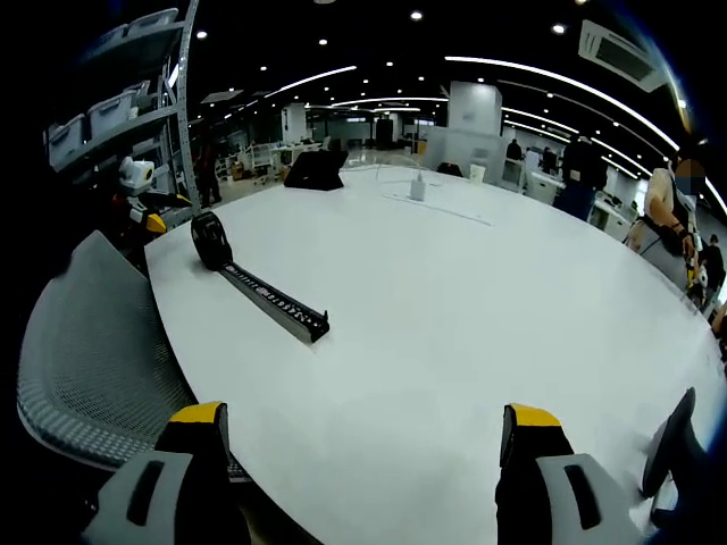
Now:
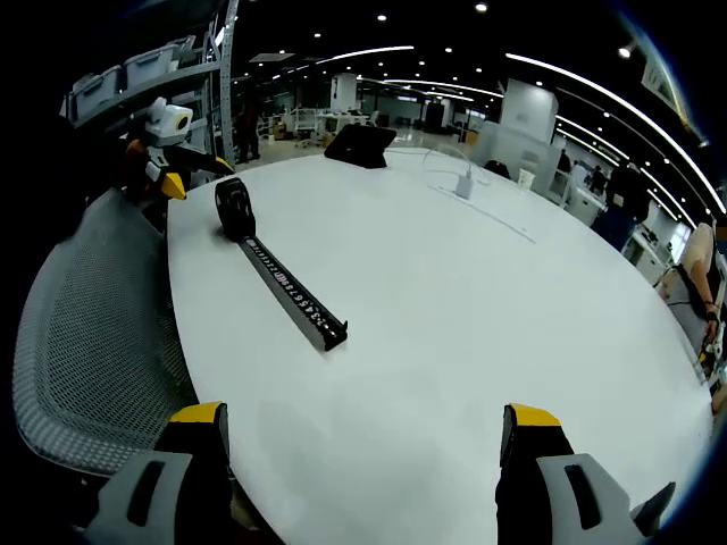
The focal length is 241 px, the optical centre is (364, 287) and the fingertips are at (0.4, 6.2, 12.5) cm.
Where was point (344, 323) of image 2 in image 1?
[324, 313]
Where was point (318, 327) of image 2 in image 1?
[302, 322]
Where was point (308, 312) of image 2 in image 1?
[291, 313]
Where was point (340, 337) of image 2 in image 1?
[323, 327]
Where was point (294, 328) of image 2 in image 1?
[280, 329]
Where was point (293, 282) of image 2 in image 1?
[274, 292]
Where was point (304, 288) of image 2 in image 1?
[285, 295]
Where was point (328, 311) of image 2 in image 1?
[309, 308]
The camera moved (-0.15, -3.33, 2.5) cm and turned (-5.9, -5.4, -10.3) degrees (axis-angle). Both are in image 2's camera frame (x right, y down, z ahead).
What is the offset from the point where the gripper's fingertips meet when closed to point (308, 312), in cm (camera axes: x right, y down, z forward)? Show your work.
In image 1: (291, 313)
Lens distortion: small
Without the rotation = (291, 313) rotated by (5.9, 5.4, 10.3) degrees = (314, 277)
Parallax in y = 277 - 312 = -35 px
Pixels from centre = 277 - 287 = -10 px
Depth = (focal length · move down - pixels from centre · move ahead) / parallax = (241 · (-3.33) - (-10) · 2.5) / (-35) = (-802.53 - (-25)) / (-35) = -777.53 / (-35) = 22.2 cm
Right of the camera = (x - centre x) · depth / focal length = (308 - 364) · 22.2 / 241 = -5.2 cm
Down from the camera = (y - centre y) · depth / focal length = (312 - 287) · 22.2 / 241 = 2.3 cm
From the fingertips = (right, down, depth) - fingertips = (-5.2, 2.3, 22.2) - (0.4, 6.2, 12.5) = (-5.6, -3.9, 9.7) cm
Would the fingertips close on that exact spot? no
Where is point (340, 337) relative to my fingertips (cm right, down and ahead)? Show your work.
In image 1: (323, 327)
Lens distortion: small
Without the rotation = (323, 327) rotated by (5.9, 5.4, 10.3) degrees = (342, 296)
Parallax in y = 296 - 337 = -41 px
Pixels from centre = 296 - 287 = 9 px
Depth = (focal length · move down - pixels from centre · move ahead) / parallax = (241 · (-3.33) - 9 · 2.5) / (-41) = (-802.53 - 22.5) / (-41) = -825.03 / (-41) = 20.1 cm
Right of the camera = (x - centre x) · depth / focal length = (340 - 364) · 20.1 / 241 = -2.0 cm
Down from the camera = (y - centre y) · depth / focal length = (337 - 287) · 20.1 / 241 = 4.2 cm
From the fingertips = (right, down, depth) - fingertips = (-2.0, 4.2, 20.1) - (0.4, 6.2, 12.5) = (-2.4, -2.0, 7.6) cm
Would the fingertips close on that exact spot? no
